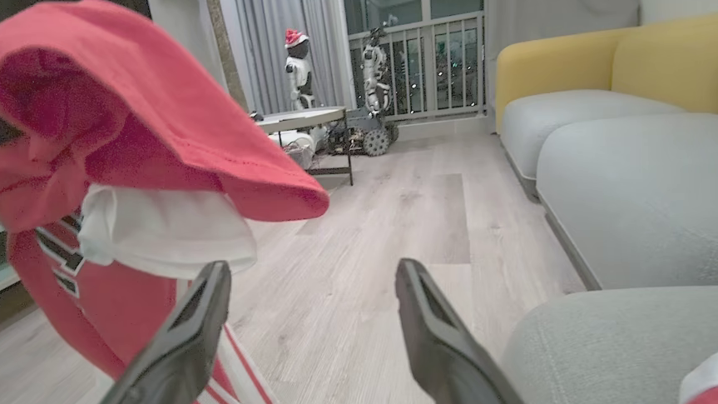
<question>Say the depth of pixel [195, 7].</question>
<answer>3.0 meters</answer>
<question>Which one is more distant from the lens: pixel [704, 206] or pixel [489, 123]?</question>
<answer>pixel [489, 123]</answer>
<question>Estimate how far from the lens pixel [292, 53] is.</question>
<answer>3.6 meters</answer>
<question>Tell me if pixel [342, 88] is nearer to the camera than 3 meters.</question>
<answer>no</answer>
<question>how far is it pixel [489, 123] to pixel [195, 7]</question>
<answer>2.6 meters</answer>
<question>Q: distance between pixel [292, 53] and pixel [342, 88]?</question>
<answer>0.6 meters</answer>
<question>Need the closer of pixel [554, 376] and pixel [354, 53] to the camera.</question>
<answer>pixel [554, 376]</answer>
